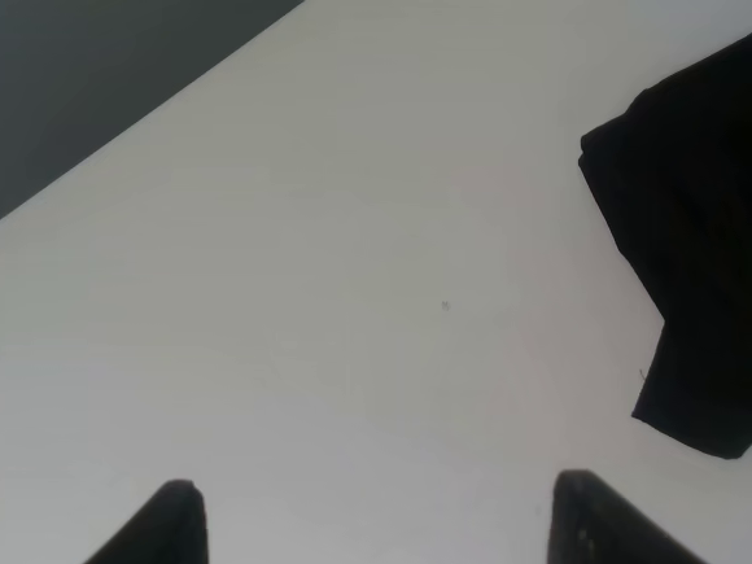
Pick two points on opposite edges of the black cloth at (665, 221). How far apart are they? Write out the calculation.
Real span ≈ 16.0 cm
Endpoints: (665, 79), (665, 432)
Span in the image = 432 − 79 = 353 px
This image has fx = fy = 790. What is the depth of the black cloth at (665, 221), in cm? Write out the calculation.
Distance = focal length × real span ÷ span in the image = 790 × 16.0 ÷ 353 = 35.8 cm
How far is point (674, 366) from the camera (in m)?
0.340
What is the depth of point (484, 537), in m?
0.342
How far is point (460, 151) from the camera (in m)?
0.385
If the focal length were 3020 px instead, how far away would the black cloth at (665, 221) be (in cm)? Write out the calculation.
Distance = focal length × real span ÷ span in the image = 3020 × 16.0 ÷ 353 = 136.9 cm
